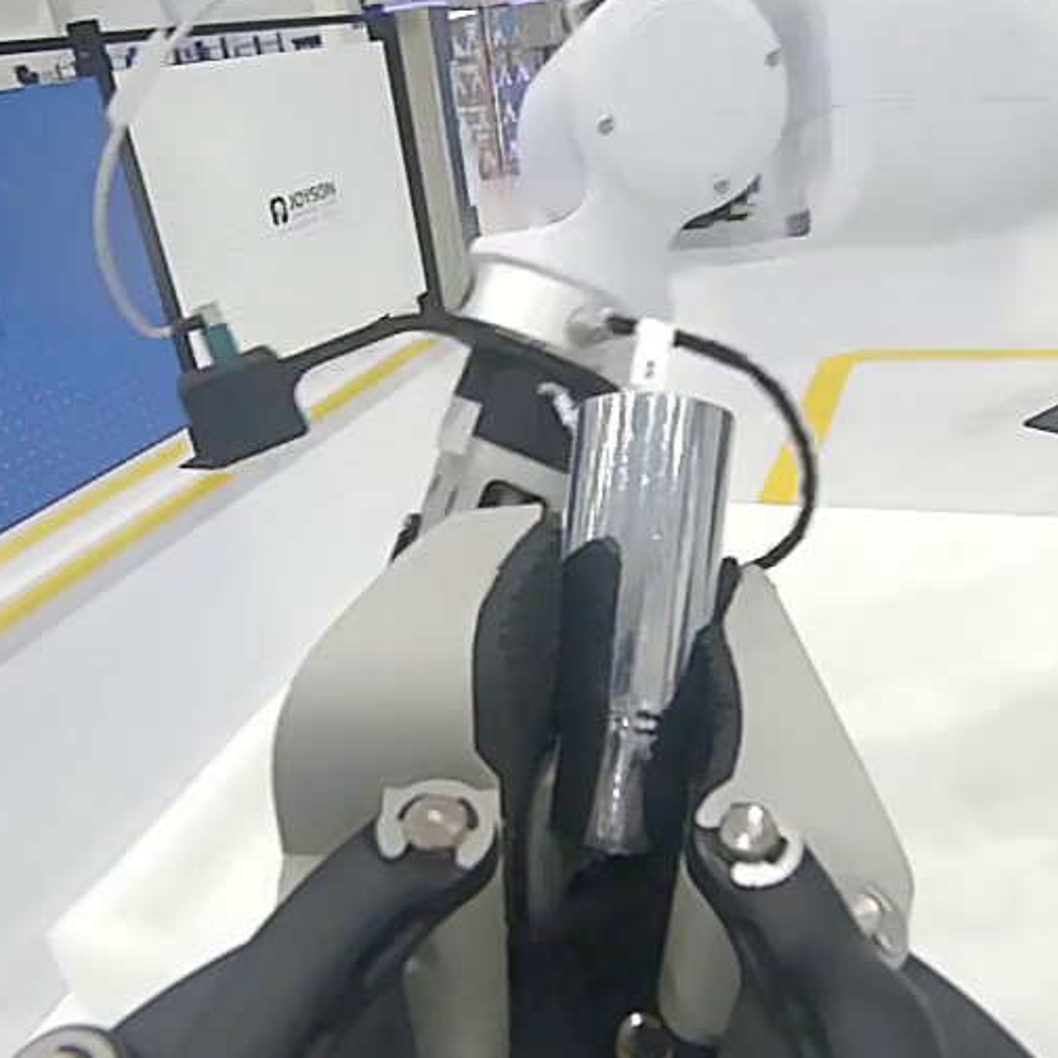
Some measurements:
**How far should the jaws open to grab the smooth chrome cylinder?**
around 1.6 cm

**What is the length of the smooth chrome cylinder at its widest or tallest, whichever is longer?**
around 5.3 cm

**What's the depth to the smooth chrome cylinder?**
around 11.8 cm

